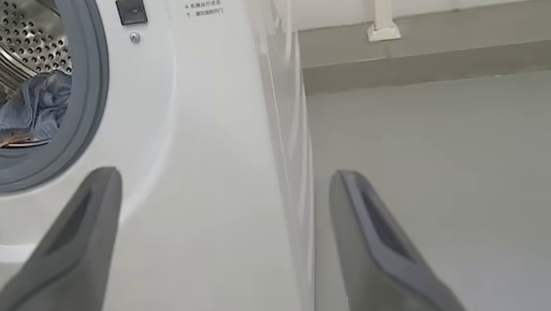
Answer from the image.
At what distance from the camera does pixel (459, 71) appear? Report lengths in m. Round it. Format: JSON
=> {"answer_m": 1.17}
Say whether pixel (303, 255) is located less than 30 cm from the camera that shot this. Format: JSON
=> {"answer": false}
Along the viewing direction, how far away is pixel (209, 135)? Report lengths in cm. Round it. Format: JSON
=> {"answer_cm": 43}
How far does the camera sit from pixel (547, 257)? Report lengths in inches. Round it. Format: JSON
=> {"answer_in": 28}
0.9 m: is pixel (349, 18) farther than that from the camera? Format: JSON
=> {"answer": true}
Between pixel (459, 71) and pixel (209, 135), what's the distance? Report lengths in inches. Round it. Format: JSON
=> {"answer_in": 35}
